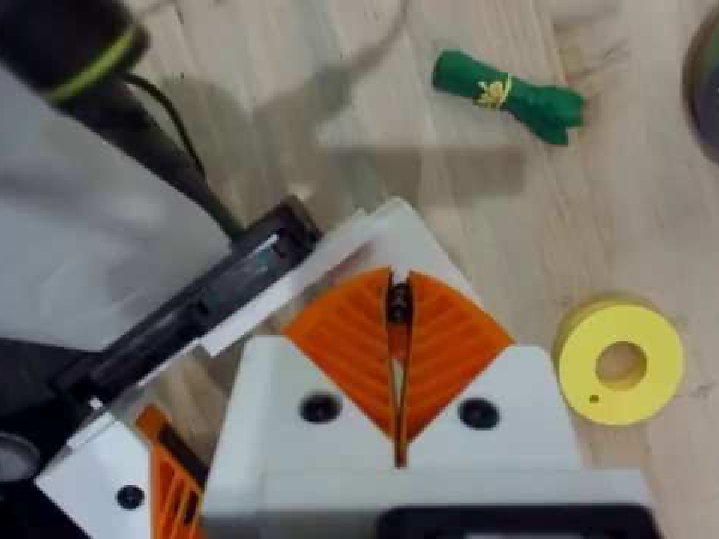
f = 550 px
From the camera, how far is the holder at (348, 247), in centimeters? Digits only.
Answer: 18.4
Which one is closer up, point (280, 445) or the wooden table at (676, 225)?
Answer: point (280, 445)
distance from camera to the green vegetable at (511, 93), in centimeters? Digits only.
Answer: 33.7
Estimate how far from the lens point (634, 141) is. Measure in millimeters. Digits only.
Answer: 363
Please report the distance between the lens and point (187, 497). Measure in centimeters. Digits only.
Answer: 21.9
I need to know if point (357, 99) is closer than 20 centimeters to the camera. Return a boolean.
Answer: false
